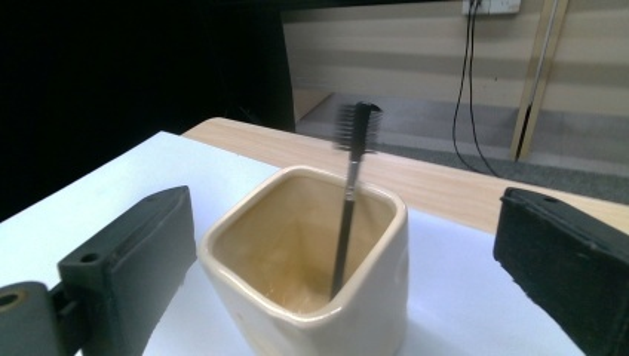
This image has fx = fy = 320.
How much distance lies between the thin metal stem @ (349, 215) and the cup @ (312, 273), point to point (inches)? 3 inches
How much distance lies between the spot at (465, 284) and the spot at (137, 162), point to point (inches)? 18 inches
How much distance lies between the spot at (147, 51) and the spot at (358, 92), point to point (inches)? 36 inches
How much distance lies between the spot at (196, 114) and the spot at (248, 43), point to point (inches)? 17 inches
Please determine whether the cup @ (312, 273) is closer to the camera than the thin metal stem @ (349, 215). Nope
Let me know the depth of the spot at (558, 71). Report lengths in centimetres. 108 centimetres
